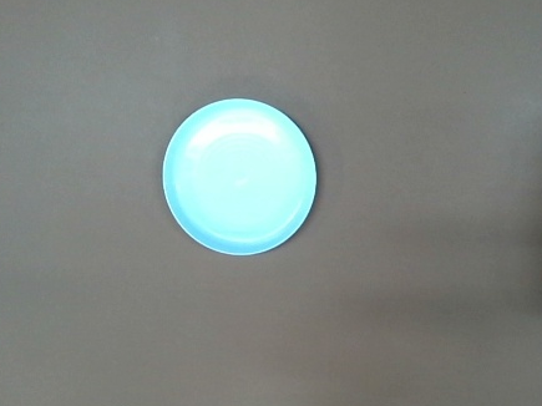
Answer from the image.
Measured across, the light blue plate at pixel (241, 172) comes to 18.5 cm.
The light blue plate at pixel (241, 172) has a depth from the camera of 59.1 cm.
